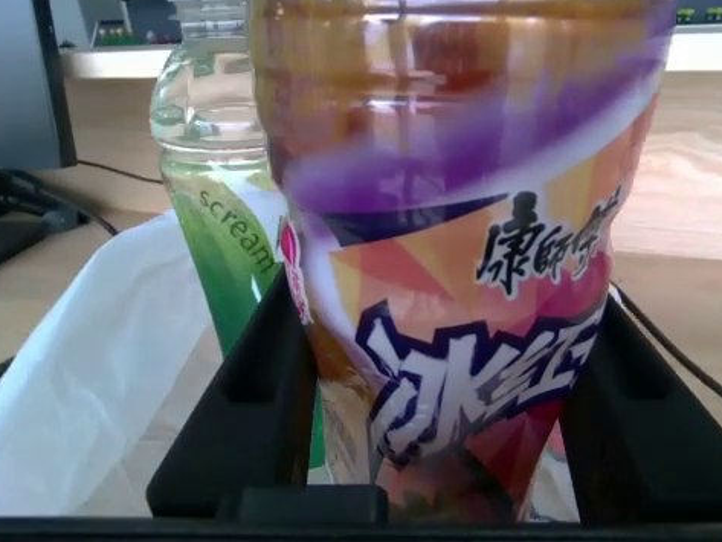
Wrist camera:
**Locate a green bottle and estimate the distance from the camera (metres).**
(219, 194), 0.158 m

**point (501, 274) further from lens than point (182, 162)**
No.

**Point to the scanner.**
I don't see the scanner anywhere in the frame.

